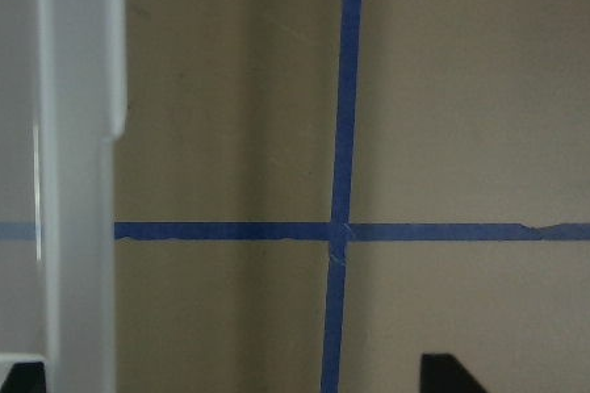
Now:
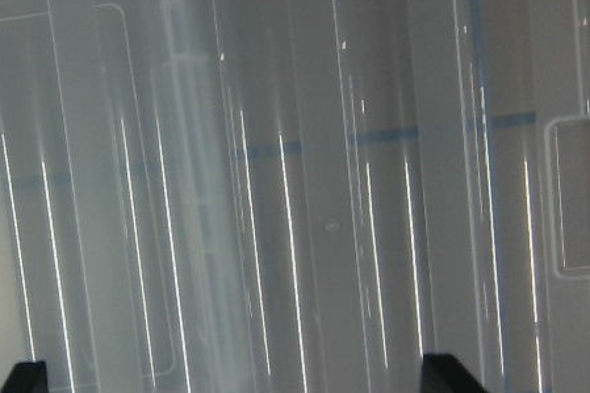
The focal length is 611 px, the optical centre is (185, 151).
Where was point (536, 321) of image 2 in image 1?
out of view
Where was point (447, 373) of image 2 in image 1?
on the gripper
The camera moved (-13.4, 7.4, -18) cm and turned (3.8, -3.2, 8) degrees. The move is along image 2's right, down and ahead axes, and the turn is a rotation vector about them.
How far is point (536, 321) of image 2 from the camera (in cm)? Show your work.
In image 1: out of view, so can't triangulate
Depth by eye ~ 51.9 cm
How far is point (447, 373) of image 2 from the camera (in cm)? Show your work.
In image 1: it moves with the camera, so can't triangulate
Depth by eye ~ 13.2 cm
